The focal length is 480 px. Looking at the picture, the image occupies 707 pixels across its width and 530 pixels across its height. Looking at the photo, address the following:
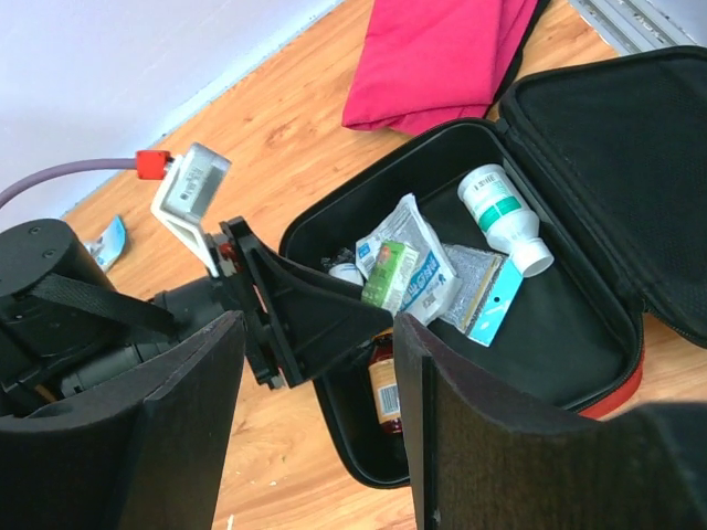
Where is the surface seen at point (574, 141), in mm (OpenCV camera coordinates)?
(163, -91, 354)

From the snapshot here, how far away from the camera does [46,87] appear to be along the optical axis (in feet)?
2.200

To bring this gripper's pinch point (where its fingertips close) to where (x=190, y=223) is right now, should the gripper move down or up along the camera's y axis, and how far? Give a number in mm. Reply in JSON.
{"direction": "up", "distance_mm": 42}

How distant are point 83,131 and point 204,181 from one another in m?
0.622

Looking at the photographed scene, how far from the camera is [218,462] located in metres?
0.115

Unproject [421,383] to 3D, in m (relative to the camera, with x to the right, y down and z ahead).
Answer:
(0.014, 0.024, 0.097)

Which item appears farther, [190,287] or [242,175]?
[242,175]

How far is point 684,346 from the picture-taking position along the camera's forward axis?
0.351 m

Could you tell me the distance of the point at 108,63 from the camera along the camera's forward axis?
0.667 m

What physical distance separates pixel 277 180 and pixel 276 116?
10.5 cm

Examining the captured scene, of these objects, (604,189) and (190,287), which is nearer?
(190,287)

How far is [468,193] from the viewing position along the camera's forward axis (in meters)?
0.422

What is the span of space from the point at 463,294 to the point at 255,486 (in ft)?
0.936

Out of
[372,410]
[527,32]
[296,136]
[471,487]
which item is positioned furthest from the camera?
[296,136]

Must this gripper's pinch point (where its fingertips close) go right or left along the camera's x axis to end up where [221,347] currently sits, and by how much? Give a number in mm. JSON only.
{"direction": "left", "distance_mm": 22}

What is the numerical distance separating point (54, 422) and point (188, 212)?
21.3cm

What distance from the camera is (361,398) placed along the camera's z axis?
416mm

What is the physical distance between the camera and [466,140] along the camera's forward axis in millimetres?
427

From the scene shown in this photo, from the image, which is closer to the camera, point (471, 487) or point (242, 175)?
point (471, 487)

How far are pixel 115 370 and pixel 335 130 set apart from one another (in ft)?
1.350

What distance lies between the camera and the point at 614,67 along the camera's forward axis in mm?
401

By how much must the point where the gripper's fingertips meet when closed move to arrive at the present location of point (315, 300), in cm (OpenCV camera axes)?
(-1.3, 0.4, 15.8)

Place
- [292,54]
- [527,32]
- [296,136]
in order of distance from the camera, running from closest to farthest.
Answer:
[527,32] → [296,136] → [292,54]

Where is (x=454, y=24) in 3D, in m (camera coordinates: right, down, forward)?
(0.102, -0.244, 0.482)

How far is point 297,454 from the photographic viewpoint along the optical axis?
18.43 inches

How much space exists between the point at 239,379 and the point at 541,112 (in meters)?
0.332

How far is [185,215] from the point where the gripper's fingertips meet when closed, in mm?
148
